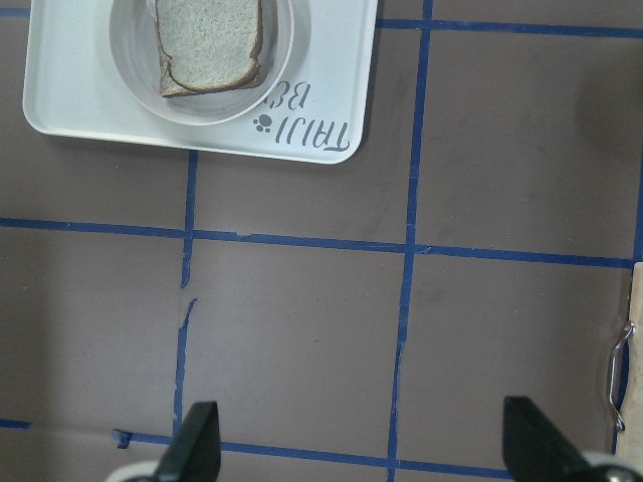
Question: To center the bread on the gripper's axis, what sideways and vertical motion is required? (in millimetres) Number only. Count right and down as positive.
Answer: [-127, -233]

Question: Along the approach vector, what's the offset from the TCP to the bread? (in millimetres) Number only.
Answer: 335

